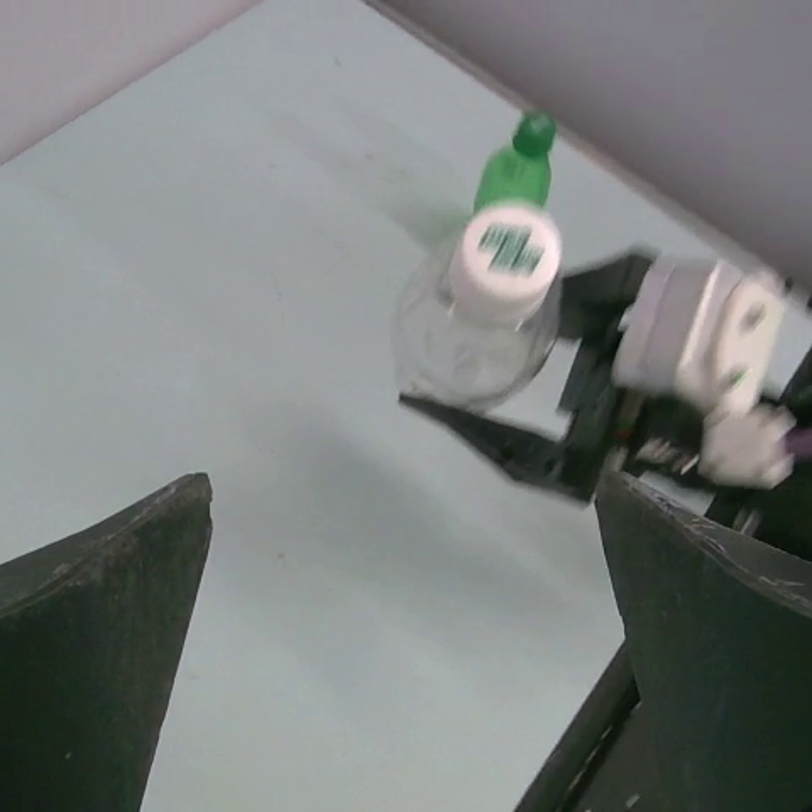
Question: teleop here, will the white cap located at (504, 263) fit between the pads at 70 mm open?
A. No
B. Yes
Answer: B

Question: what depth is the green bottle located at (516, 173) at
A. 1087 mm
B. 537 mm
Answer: B

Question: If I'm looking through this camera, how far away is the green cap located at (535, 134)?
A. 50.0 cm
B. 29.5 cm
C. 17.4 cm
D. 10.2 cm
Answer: A

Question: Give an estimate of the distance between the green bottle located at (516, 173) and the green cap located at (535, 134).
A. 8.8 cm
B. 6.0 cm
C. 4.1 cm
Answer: C

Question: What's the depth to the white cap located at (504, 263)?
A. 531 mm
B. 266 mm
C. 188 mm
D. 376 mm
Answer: C

